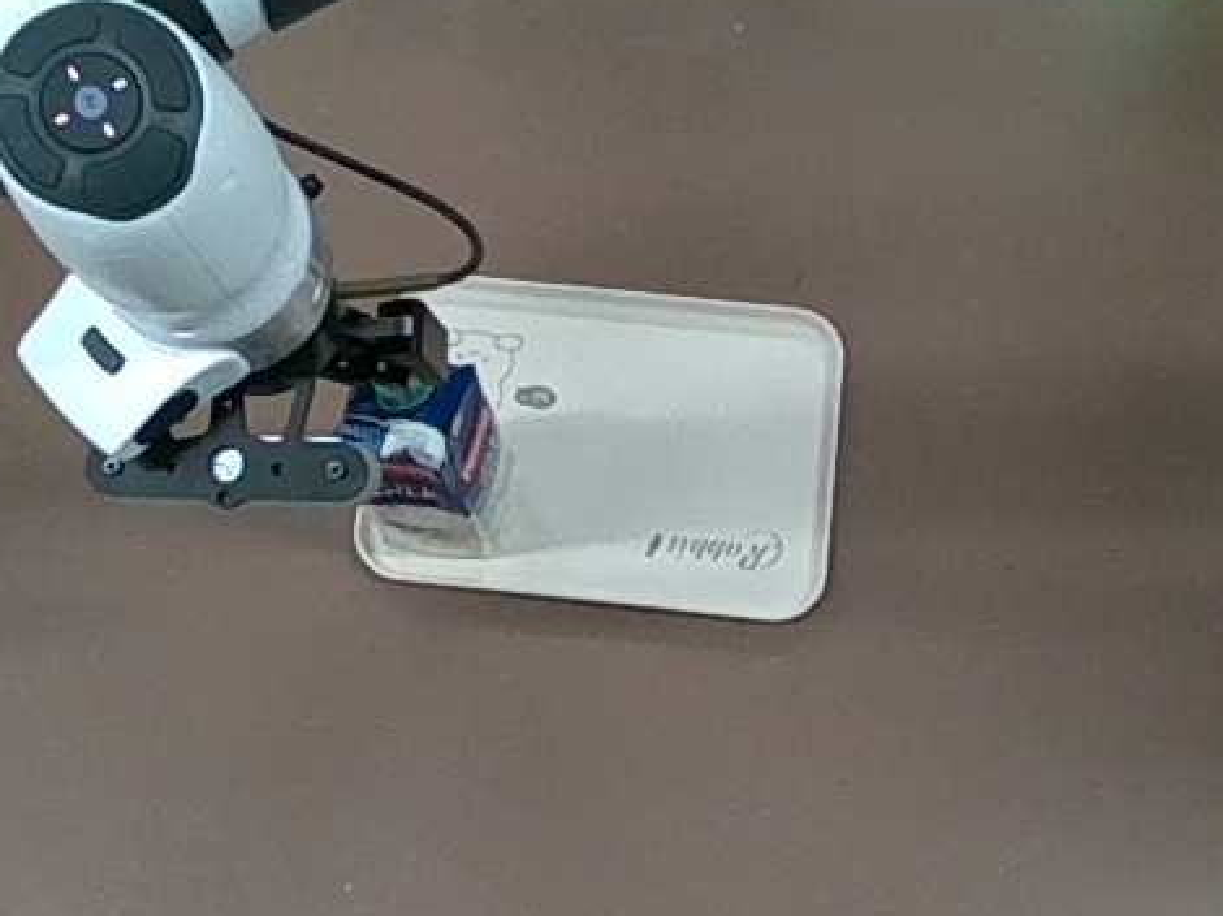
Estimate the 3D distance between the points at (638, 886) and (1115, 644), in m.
0.339
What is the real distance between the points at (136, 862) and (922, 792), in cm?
48.5
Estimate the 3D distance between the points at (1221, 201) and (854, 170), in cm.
25.5
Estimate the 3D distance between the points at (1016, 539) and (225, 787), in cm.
52.7
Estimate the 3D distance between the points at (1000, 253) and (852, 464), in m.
0.197
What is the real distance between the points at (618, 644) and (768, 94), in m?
0.423
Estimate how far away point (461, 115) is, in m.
1.227
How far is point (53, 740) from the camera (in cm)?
108.3
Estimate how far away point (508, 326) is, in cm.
116.9
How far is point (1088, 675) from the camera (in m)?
1.078
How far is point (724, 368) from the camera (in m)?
1.155
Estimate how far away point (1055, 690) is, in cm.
107.3
